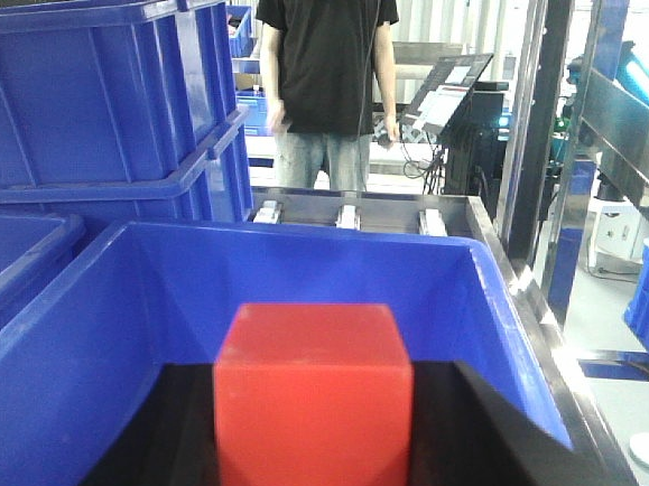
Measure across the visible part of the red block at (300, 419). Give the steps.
Actual size ≈ 3.5 cm
Edges: (215, 419), (410, 419)
Size in pixels = 410 − 215 = 195 px
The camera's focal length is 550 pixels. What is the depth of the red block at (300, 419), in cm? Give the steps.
Depth = focal length × actual size / size in pixels = 550 × 3.5 / 195 = 9.9 cm
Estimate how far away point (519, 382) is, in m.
0.337
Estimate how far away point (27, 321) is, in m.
0.383
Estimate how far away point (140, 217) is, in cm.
54.5
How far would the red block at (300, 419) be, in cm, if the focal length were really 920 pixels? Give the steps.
Depth = focal length × actual size / size in pixels = 920 × 3.5 / 195 = 16.5 cm
